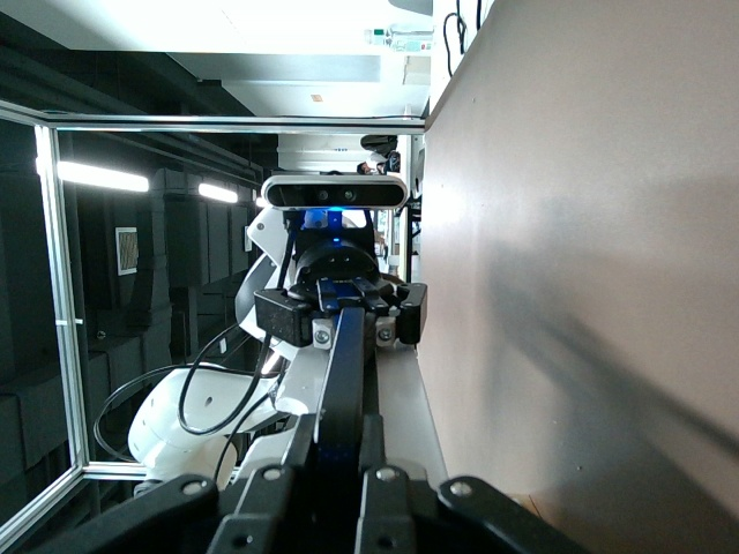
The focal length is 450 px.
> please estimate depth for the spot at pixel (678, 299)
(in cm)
About 21.2 centimeters
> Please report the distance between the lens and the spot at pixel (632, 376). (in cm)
About 24.9 centimeters
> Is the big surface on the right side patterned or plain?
It is plain, with a dark shadow falling across its lower part.
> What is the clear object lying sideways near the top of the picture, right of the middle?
It looks like a clear plastic bottle.
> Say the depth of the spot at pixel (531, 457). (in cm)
About 40.4 centimeters
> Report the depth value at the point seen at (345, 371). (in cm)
About 16.8 centimeters
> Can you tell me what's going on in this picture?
It is a sideways view from a robot's gripper, showing a white robot arm with a camera and black cables beside a plain tabletop, with a metal frame and an indoor space behind.
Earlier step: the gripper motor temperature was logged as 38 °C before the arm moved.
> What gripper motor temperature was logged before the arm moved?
The logged gripper motor temperature was 38 °C.
